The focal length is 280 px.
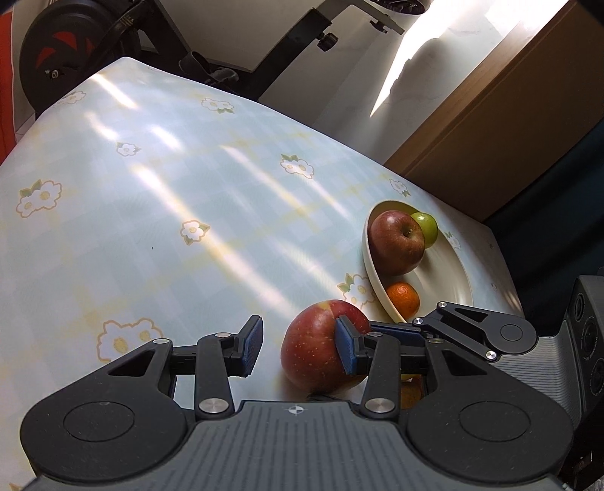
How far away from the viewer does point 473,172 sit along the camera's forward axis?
0.471 m

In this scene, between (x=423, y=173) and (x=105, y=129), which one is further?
(x=423, y=173)

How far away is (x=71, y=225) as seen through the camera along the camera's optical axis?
15.8 cm

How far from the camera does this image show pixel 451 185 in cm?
50.3

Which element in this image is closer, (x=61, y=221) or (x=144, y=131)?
(x=61, y=221)

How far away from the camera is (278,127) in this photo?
34.6 cm

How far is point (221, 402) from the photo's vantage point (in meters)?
0.061

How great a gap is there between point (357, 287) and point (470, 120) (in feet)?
1.221

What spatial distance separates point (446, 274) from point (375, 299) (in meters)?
0.150

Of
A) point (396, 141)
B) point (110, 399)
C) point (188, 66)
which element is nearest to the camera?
point (110, 399)

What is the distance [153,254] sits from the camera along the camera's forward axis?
18.3cm

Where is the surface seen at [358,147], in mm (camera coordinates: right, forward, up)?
(158, 681, 276)

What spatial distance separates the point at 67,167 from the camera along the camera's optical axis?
0.572 feet

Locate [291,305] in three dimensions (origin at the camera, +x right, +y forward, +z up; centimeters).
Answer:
(-0.4, 21.9, -4.0)

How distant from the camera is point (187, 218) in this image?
21.2cm

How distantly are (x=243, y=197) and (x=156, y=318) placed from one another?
0.445 feet

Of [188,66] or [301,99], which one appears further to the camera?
[301,99]

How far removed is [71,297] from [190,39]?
3.280ft

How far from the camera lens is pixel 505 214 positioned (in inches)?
22.00

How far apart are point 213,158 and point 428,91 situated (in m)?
0.471

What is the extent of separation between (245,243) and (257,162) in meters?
0.106

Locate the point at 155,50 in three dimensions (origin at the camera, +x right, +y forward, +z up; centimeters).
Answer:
(-36.8, 52.0, 53.0)

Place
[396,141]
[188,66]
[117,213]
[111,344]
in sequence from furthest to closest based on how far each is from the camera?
[396,141]
[188,66]
[117,213]
[111,344]
